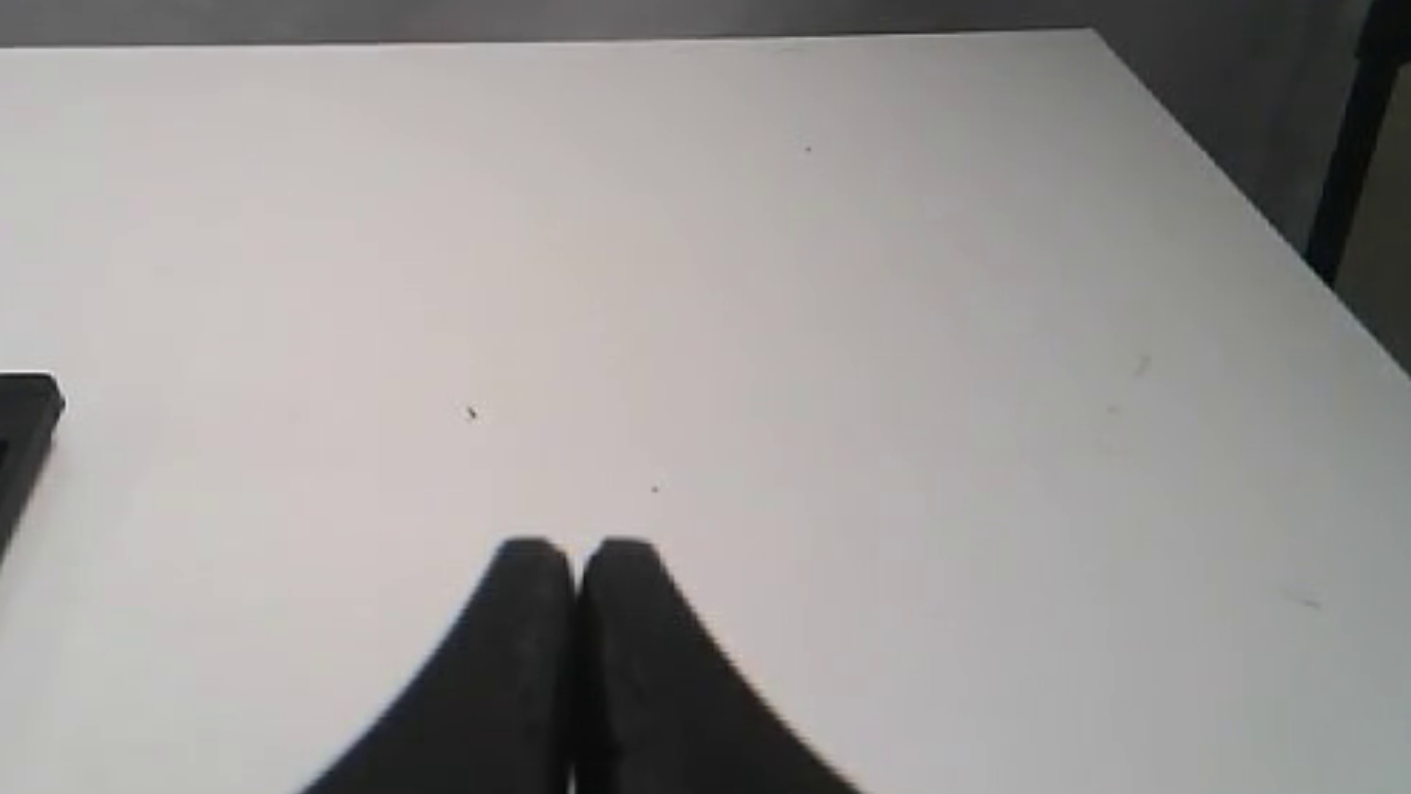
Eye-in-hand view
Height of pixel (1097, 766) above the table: 0.0 cm
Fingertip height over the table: 16.8 cm
